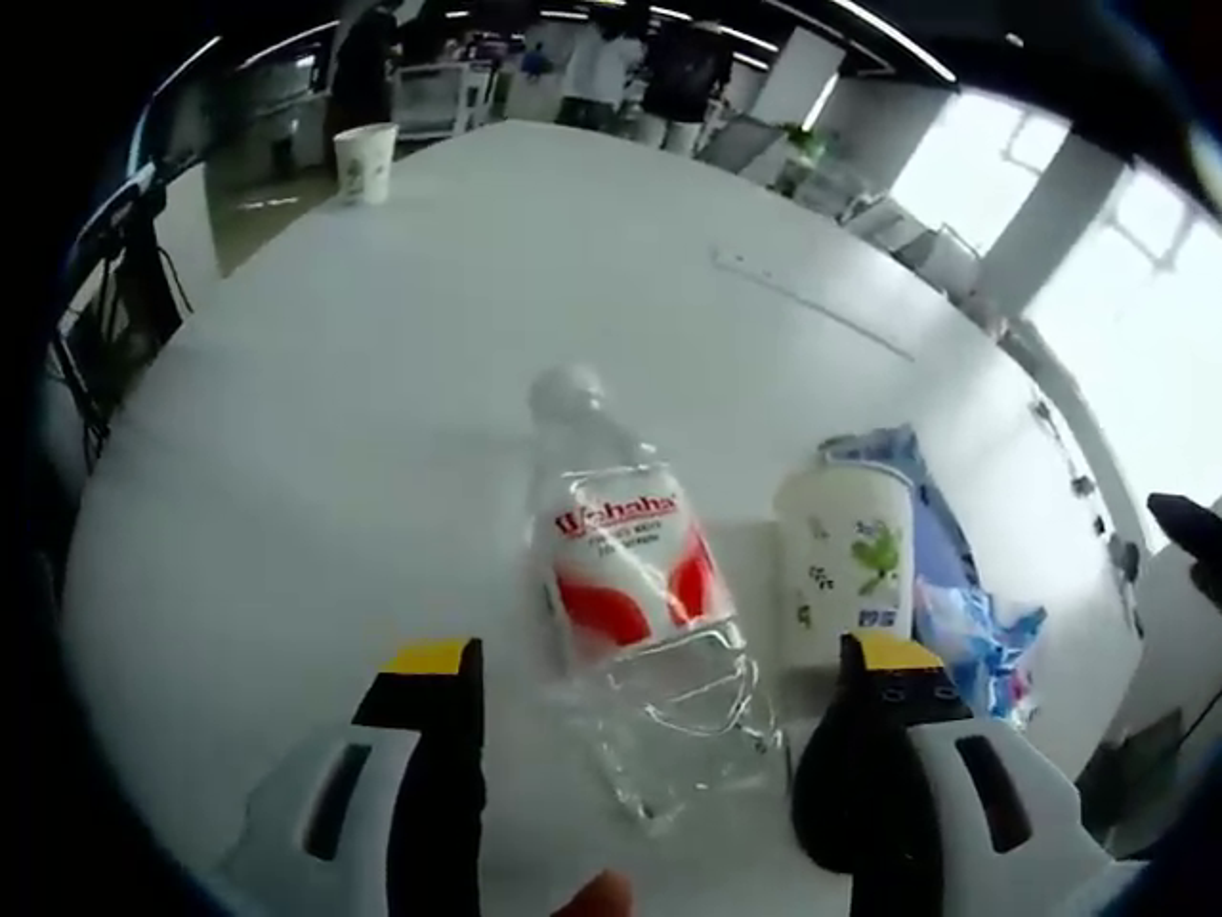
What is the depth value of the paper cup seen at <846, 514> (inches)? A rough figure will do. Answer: 6 in
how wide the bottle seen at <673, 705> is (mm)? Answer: 49 mm
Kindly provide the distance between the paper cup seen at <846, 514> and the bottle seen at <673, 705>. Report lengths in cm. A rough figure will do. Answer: 10 cm
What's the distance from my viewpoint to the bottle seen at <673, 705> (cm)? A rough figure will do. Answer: 14 cm
